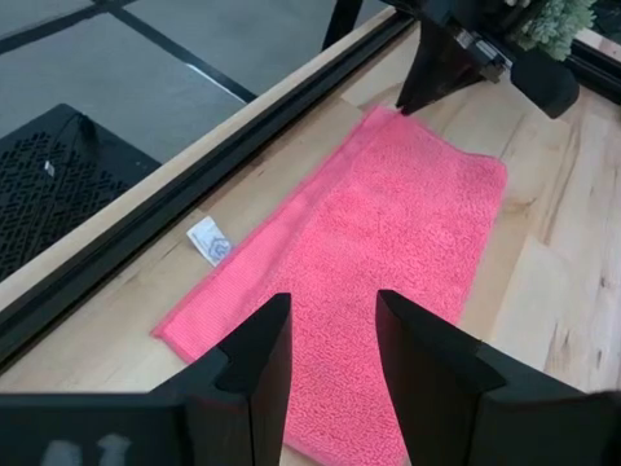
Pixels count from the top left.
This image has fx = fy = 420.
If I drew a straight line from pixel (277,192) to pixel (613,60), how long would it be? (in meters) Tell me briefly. The distance of pixel (277,192) from pixel (613,60) is about 0.552 m.
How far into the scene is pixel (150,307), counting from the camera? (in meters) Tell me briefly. Looking through the camera, pixel (150,307) is about 0.256 m away.
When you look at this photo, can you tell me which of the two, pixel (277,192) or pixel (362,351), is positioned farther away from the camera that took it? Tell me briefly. When pixel (277,192) and pixel (362,351) are compared by camera distance, the farther is pixel (277,192).
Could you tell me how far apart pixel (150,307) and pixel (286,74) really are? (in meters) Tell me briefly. Measured in 3D, the distance from pixel (150,307) to pixel (286,74) is 1.684 m.
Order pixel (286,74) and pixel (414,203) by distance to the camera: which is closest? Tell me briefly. From the camera's viewpoint, the closer of pixel (286,74) and pixel (414,203) is pixel (414,203).
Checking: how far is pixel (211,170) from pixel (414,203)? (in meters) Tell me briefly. Going straight from pixel (211,170) to pixel (414,203) covers 0.174 m.
